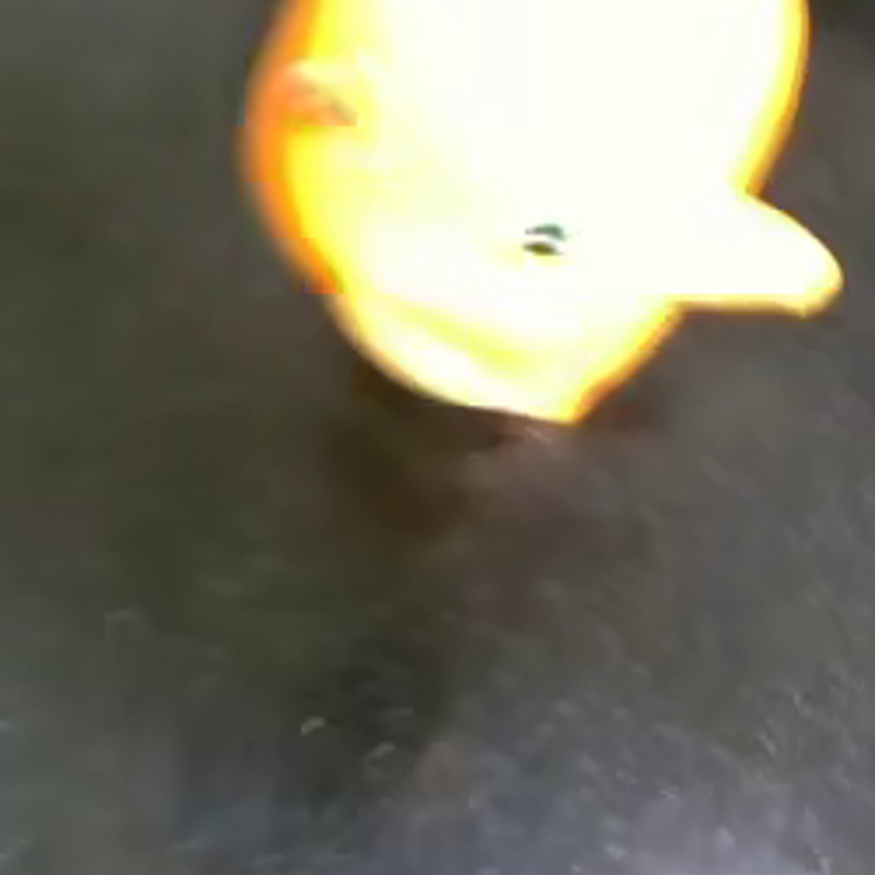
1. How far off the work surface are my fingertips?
14 centimeters
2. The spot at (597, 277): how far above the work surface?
10 centimeters
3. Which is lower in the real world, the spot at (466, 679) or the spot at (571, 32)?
the spot at (466, 679)
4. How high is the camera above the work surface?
24 centimeters
